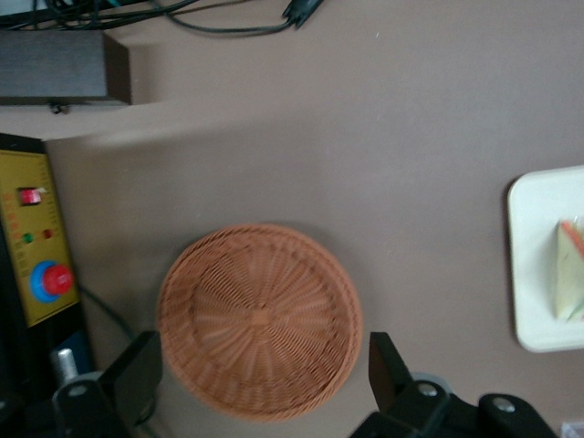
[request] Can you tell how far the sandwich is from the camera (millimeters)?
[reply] 514 mm
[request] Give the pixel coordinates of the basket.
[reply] x=260, y=310
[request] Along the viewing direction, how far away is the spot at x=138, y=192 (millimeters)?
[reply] 537 mm
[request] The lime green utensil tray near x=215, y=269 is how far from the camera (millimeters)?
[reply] no lime green utensil tray visible
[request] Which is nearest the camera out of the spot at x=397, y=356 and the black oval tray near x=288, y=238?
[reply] not in this picture
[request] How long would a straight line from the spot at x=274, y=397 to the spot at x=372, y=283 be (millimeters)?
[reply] 228 mm
